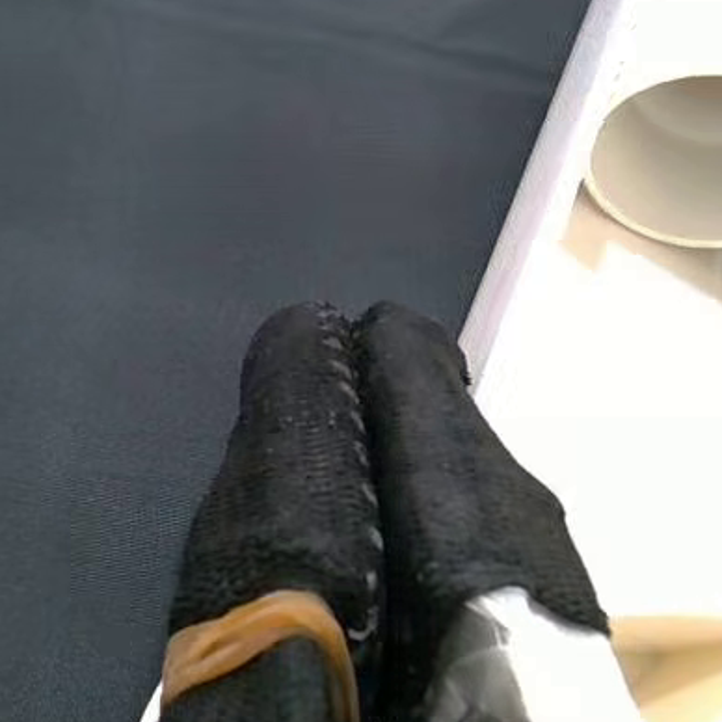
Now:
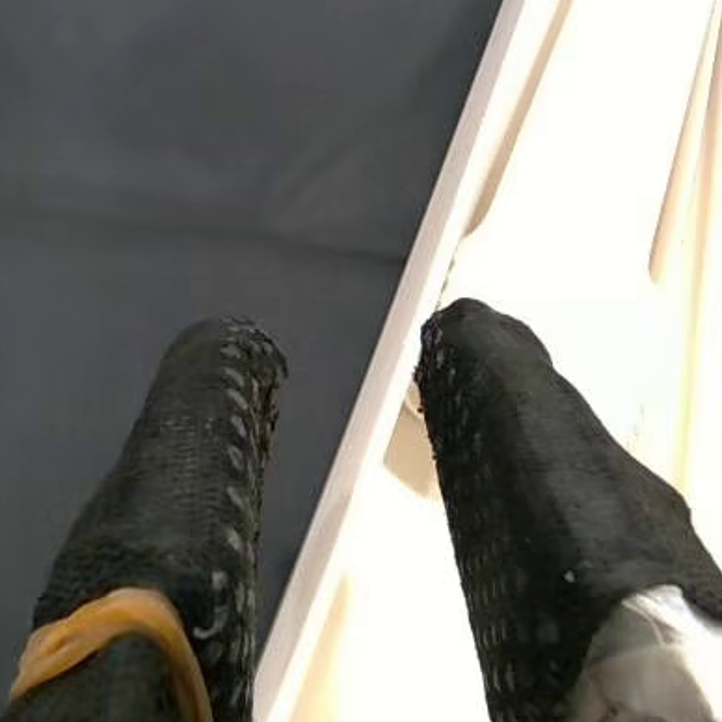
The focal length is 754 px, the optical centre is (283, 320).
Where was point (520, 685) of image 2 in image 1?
on the gripper
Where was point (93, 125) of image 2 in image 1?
out of view
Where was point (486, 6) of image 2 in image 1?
out of view
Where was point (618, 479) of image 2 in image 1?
on the gripper
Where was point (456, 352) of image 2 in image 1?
on the gripper
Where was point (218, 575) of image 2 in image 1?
on the gripper
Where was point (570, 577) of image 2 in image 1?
on the gripper
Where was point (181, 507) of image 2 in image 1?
on the gripper
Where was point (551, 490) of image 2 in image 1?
on the gripper
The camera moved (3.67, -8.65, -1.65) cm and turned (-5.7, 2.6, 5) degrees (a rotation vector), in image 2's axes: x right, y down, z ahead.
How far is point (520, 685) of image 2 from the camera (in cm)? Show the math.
Match in image 1: it moves with the camera, so can't triangulate
Depth ~ 6.3 cm
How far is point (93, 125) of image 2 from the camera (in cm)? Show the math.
Match in image 1: out of view, so can't triangulate
Depth ~ 18.3 cm
